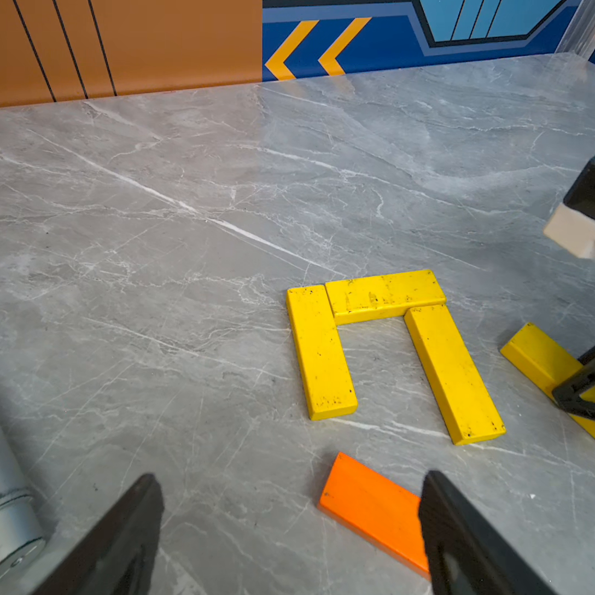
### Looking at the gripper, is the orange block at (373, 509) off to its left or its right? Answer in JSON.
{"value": "right"}

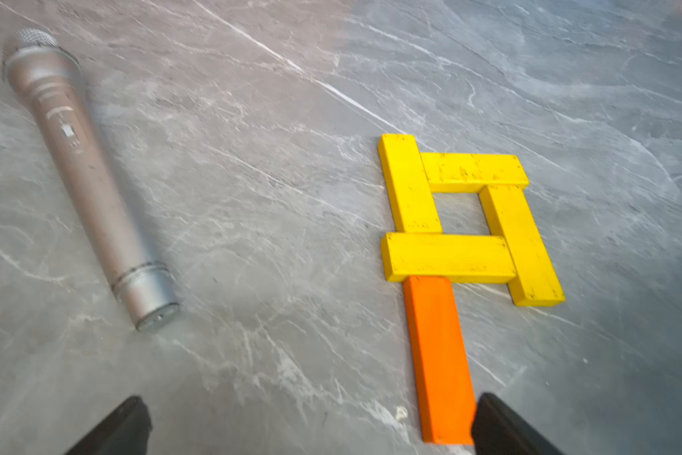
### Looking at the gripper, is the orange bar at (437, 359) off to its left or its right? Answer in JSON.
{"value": "right"}

